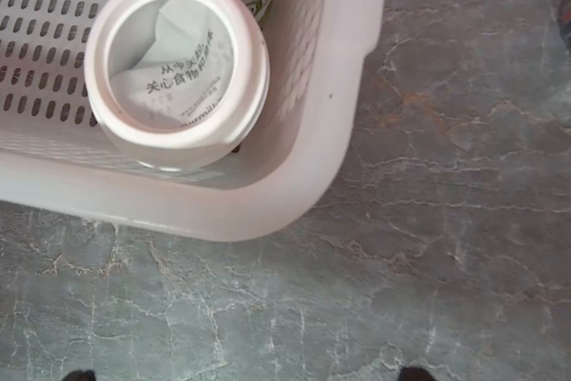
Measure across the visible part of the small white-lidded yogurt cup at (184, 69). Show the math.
Actual size ≈ 6.8 cm
Edge pixels: (85, 83), (267, 59)
Size in pixels = √((267 − 85)² + (83 − 59)²) = 184 px
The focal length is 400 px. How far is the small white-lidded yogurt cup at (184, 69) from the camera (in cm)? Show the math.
Depth = focal length × actual size / size in pixels = 400 × 6.8 / 184 = 14.8 cm
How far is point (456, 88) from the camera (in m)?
0.221
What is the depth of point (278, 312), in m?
0.207
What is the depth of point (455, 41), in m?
0.227
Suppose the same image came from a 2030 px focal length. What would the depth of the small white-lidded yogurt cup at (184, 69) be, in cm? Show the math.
Depth = focal length × actual size / size in pixels = 2030 × 6.8 / 184 = 75.0 cm
